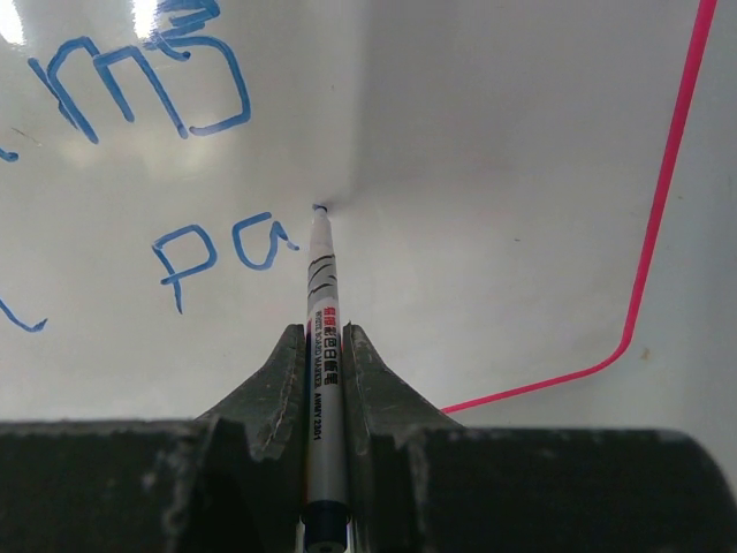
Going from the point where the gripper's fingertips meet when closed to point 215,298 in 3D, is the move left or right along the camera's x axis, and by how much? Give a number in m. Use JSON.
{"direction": "left", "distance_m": 0.056}

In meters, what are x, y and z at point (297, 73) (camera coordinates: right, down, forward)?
(-0.024, -0.067, 0.162)

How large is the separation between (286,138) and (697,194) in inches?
7.45

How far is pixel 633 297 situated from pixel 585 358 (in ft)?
0.159

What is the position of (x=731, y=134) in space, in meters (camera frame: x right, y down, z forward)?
(0.150, -0.059, 0.217)

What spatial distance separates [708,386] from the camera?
1.079 feet

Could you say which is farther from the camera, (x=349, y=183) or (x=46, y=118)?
(x=349, y=183)

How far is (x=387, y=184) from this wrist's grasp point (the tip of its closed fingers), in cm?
7.5

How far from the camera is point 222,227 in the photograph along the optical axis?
0.195 m

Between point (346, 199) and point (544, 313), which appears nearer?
point (346, 199)

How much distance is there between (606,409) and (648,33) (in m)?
0.232

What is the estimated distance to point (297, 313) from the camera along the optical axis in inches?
9.15

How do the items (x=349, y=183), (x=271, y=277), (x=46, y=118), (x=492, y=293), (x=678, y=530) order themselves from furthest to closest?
(x=492, y=293), (x=271, y=277), (x=349, y=183), (x=46, y=118), (x=678, y=530)

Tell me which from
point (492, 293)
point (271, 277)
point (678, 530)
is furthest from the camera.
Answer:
point (492, 293)

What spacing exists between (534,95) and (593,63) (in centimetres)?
2.2

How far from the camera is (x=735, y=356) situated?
33.1 centimetres

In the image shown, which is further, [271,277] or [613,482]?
[271,277]

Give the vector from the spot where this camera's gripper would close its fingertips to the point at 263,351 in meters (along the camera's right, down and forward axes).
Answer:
(-0.040, 0.020, 0.096)

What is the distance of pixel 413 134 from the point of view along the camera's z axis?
18.5cm

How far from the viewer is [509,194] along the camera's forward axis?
21.2cm

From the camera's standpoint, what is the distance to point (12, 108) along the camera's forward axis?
15.0cm

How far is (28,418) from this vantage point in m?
0.242

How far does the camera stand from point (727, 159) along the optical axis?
226 mm

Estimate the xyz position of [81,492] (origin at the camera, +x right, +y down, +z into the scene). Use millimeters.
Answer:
(-18, 14, 30)

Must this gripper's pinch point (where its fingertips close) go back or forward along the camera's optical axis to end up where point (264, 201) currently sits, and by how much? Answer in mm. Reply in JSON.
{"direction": "forward", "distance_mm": 42}

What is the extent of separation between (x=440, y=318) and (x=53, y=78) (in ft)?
0.626

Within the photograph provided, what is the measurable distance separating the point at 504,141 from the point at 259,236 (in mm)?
103
